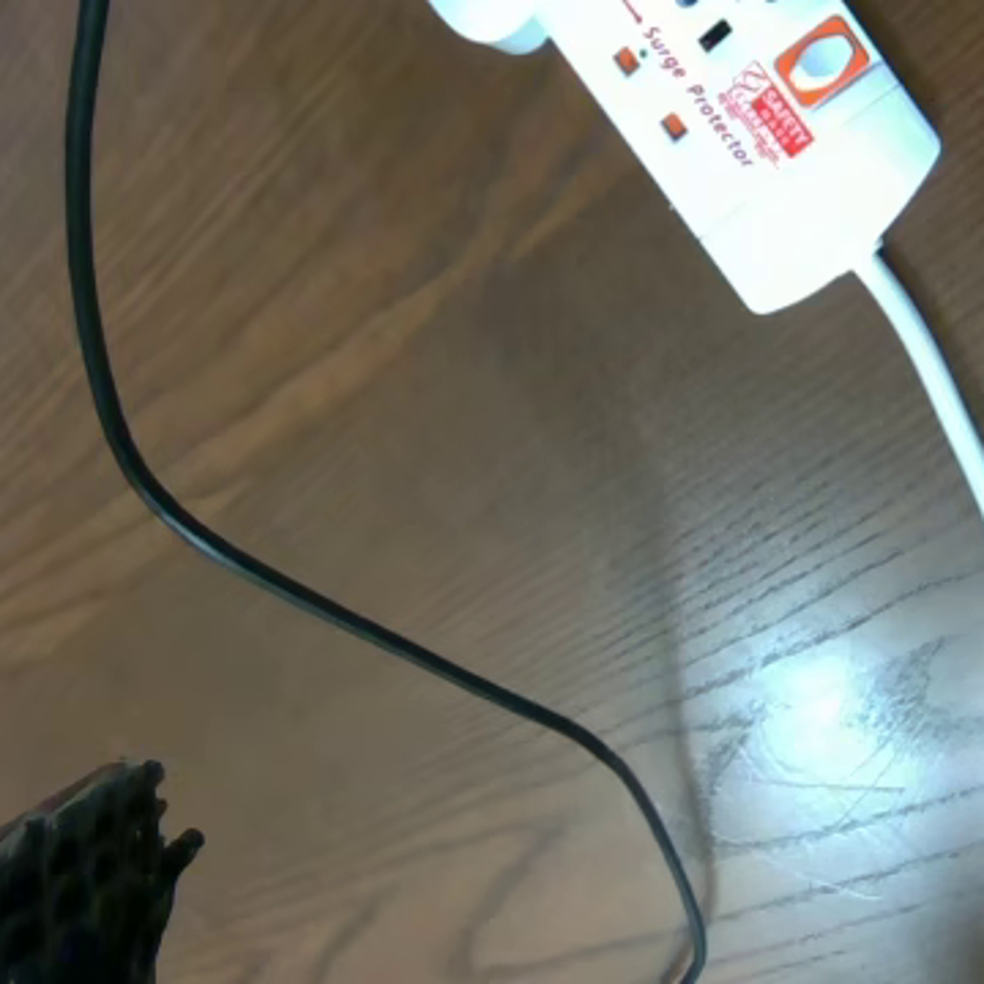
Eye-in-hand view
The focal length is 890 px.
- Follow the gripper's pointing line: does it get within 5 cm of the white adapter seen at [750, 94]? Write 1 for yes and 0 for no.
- 0
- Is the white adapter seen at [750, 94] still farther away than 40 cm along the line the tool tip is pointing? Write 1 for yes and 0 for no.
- 0
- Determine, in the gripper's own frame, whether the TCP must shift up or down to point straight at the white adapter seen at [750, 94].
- up
